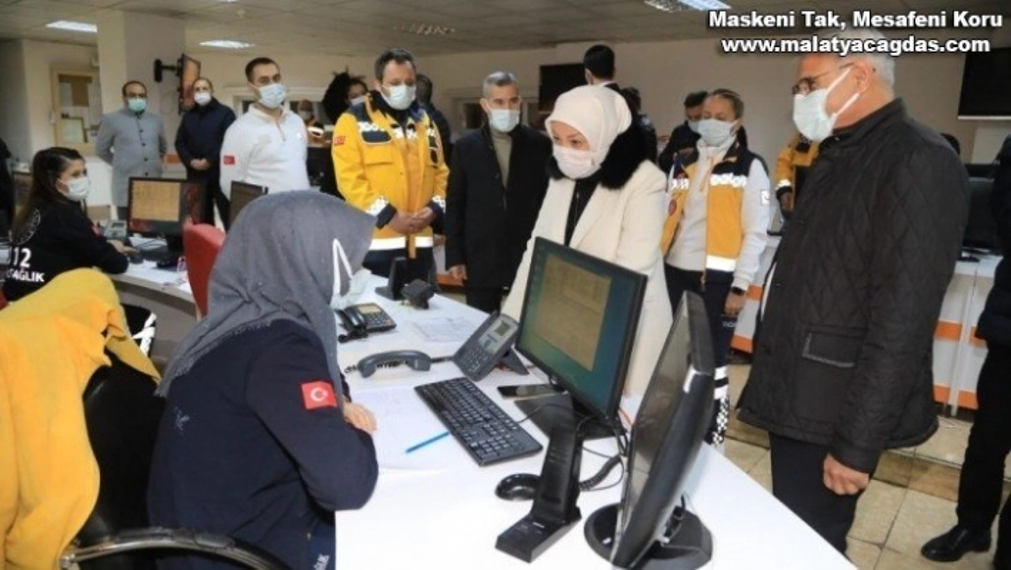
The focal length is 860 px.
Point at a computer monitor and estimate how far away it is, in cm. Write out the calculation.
Position in the image: (579, 336)
Edges: (576, 250), (584, 436)
Apparent span = √((584 - 576)² + (436 - 250)²) = 186 px
Physical span ≈ 41.1 cm
Depth = focal length × physical span / apparent span = 860 × 41.1 / 186 = 190.0 cm
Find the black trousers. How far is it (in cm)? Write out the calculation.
Position in the image: (810, 489)
Edges: (771, 433), (844, 553)
Apparent span = √((844 - 771)² + (553 - 433)²) = 140 px
Physical span ≈ 32.2 cm
Depth = focal length × physical span / apparent span = 860 × 32.2 / 140 = 197.8 cm
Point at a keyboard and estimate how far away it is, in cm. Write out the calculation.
Position in the image: (477, 422)
Edges: (421, 385), (524, 456)
Apparent span = √((524 - 421)² + (456 - 385)²) = 125 px
Physical span ≈ 28.9 cm
Depth = focal length × physical span / apparent span = 860 × 28.9 / 125 = 198.8 cm
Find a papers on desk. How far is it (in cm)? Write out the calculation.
Position in the image: (407, 432)
Edges: (361, 390), (444, 469)
Apparent span = √((444 - 361)² + (469 - 390)²) = 115 px
Physical span ≈ 26.3 cm
Depth = focal length × physical span / apparent span = 860 × 26.3 / 115 = 196.7 cm
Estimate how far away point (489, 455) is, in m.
1.824
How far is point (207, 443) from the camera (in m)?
1.636
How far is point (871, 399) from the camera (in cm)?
175.4
